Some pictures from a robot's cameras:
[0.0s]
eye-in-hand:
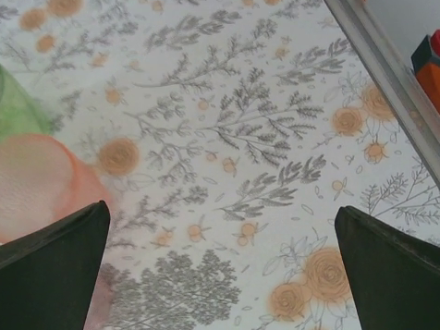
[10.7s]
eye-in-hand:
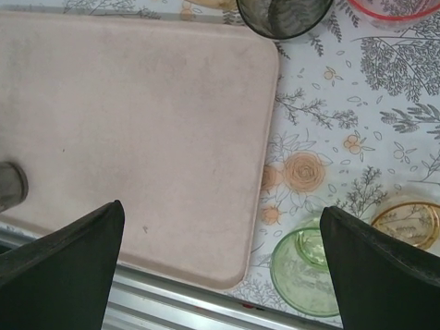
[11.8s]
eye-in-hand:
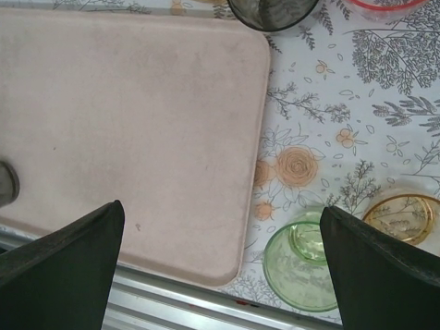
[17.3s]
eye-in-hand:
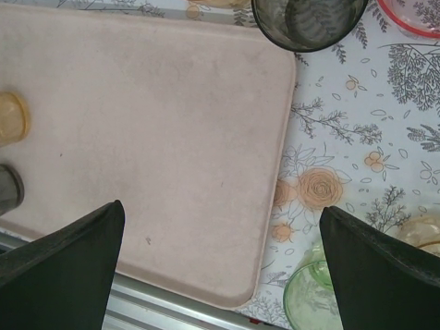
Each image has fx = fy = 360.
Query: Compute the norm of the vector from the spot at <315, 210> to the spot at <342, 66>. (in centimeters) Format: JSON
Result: {"result_cm": 12.7}
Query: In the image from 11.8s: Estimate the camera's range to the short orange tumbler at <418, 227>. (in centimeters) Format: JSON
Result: {"result_cm": 31.6}
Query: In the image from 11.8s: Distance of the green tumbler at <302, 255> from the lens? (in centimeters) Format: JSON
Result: {"result_cm": 35.4}
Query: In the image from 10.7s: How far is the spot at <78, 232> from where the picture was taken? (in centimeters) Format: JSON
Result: {"result_cm": 10.8}
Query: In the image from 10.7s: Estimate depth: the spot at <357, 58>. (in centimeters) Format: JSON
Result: {"result_cm": 31.9}
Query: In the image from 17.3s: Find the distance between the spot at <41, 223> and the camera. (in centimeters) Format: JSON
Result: {"result_cm": 44.8}
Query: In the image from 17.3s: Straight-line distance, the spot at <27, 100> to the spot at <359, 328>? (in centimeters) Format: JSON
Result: {"result_cm": 42.7}
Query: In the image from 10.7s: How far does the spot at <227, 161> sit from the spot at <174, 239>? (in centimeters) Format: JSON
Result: {"result_cm": 11.0}
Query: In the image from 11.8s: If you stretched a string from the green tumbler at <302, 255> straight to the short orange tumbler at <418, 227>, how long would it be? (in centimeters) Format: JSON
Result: {"result_cm": 10.7}
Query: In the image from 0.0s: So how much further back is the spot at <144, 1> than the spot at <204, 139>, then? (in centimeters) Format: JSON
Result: {"result_cm": 5.7}
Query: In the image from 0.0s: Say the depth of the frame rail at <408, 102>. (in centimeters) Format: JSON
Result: {"result_cm": 35.1}
